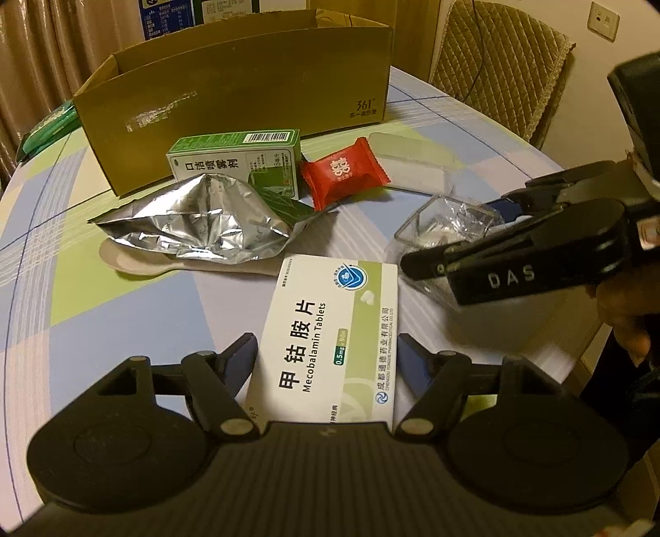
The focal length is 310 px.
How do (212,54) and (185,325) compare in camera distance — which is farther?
(212,54)

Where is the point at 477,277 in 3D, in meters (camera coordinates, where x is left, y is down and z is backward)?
(-0.062, 0.006, -0.117)

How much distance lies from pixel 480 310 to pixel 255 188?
0.176 m

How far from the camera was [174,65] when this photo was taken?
0.658 feet

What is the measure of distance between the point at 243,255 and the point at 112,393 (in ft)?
0.426

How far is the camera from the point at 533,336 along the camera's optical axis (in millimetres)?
177

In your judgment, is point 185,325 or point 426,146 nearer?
point 185,325

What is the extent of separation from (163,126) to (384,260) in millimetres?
236

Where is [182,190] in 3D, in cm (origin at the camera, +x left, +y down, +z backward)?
(10.6, -5.3, -20.1)

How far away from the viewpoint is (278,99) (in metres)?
0.276

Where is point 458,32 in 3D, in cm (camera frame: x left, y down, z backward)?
(-39.8, -69.9, -67.1)

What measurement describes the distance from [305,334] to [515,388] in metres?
0.103

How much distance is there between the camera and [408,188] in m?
0.267

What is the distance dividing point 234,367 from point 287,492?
0.081 m

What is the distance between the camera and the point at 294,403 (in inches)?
5.10

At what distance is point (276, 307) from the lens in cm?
15.9

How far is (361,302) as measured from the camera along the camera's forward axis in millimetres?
162

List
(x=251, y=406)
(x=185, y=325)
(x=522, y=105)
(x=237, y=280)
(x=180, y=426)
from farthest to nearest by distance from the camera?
(x=522, y=105) → (x=237, y=280) → (x=185, y=325) → (x=251, y=406) → (x=180, y=426)

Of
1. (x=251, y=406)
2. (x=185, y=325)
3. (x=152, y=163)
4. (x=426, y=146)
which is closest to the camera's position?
(x=251, y=406)

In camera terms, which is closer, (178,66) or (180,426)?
(180,426)

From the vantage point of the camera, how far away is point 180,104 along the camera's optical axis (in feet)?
0.761

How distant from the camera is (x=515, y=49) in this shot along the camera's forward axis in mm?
552

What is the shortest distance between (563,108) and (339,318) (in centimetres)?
88.1
